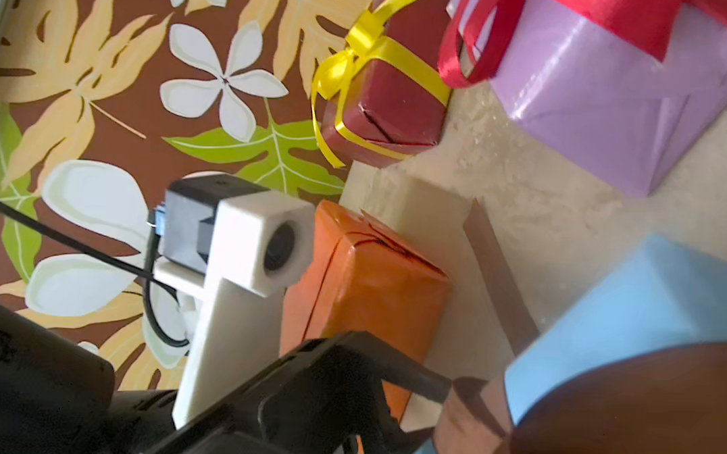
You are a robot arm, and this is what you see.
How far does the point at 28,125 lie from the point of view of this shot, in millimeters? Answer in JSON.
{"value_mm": 597}

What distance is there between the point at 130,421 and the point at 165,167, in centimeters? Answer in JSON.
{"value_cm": 46.9}

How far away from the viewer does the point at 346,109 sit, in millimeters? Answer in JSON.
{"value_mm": 411}

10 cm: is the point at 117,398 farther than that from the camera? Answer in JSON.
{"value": true}

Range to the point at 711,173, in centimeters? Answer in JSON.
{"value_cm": 15.9}

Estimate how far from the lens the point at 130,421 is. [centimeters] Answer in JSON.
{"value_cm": 22.5}

